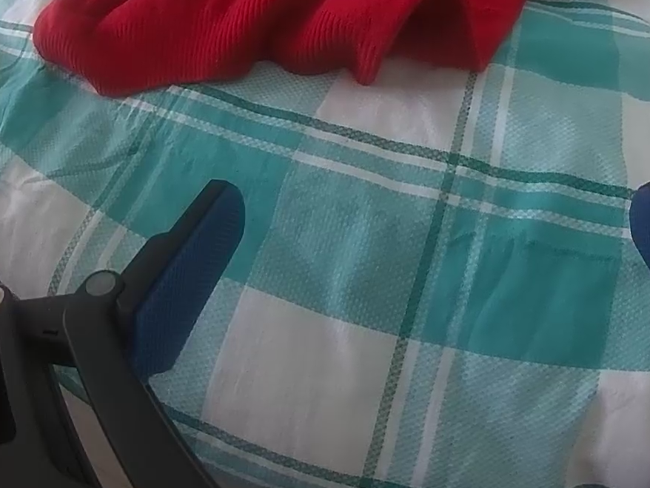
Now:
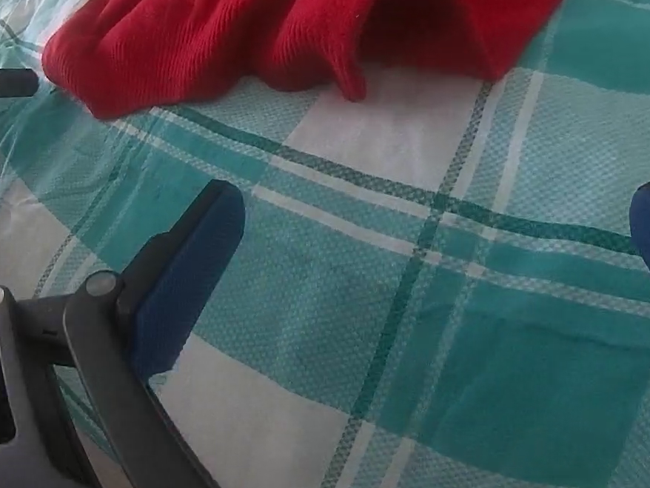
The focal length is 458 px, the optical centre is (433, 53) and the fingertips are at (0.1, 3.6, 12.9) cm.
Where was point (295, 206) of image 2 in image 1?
[336, 166]
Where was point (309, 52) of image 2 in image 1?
[343, 44]
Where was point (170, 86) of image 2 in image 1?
[192, 67]
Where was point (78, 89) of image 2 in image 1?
[82, 67]
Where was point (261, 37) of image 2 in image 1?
[287, 29]
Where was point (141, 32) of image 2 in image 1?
[153, 17]
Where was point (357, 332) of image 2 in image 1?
[399, 264]
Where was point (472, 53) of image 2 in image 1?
[464, 51]
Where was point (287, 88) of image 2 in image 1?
[305, 72]
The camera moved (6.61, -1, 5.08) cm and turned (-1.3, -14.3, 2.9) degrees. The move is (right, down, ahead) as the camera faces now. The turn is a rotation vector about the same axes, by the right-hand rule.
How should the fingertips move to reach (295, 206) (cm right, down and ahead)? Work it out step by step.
Match in image 1: (336, 166)
Lens distortion: noticeable, but triangulation still works here
Corrected for the turn = (336, 166) rotated by (1.3, 14.3, -2.9) degrees = (457, 155)
Parallax in x = 457 - 295 = 162 px
Pixels from centre = 457 - 433 = 24 px
Depth = (focal length × move right - pixels from centre × move ahead) / parallax = (458 × 6.61 - 24 × 5.08) / 162 = (3027.38 - 121.92) / 162 = 2905.46 / 162 = 17.9 cm
Right of the camera ≈ -5.8 cm
Down from the camera ≈ 6.5 cm
Offset = (right, down, depth) - fingertips = (-5.8, 6.5, 17.9) - (0.1, 3.6, 12.9) = (-5.9, 2.9, 5.0) cm
Between the fingers? no
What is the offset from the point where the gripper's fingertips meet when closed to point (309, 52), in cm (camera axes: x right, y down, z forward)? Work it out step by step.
Match in image 1: (343, 44)
Lens distortion: small
Corrected for the turn = (343, 44) rotated by (1.3, 14.3, -2.9) degrees = (458, 35)
Parallax in x = 458 - 309 = 149 px
Pixels from centre = 458 - 433 = 25 px
Depth = (focal length × move right - pixels from centre × move ahead) / parallax = (458 × 6.61 - 25 × 5.08) / 149 = (3027.38 - 127) / 149 = 2900.38 / 149 = 19.5 cm
Right of the camera = (x - centre x) × depth / focal length = (309 - 433) × 19.5 / 458 = -5.3 cm
Down from the camera = (y - centre y) × depth / focal length = (52 - 53) × 19.5 / 458 = 0.0 cm
Offset = (right, down, depth) - fingertips = (-5.3, 0.0, 19.5) - (0.1, 3.6, 12.9) = (-5.4, -3.6, 6.6) cm
Between the fingers? no
